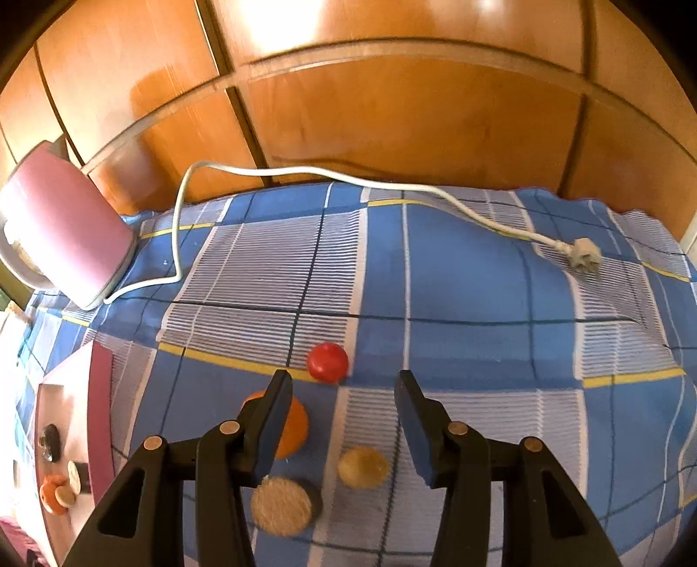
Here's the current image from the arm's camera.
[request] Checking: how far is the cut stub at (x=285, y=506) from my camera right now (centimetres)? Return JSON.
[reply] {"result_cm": 10.4}
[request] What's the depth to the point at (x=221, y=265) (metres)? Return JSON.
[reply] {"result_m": 0.236}
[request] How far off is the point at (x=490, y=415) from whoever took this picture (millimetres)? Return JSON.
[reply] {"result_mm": 134}
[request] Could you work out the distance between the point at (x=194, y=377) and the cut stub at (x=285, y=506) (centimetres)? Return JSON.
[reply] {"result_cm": 11.9}
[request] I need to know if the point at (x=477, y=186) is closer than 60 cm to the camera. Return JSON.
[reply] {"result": true}
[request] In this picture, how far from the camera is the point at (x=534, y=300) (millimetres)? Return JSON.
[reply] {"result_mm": 151}
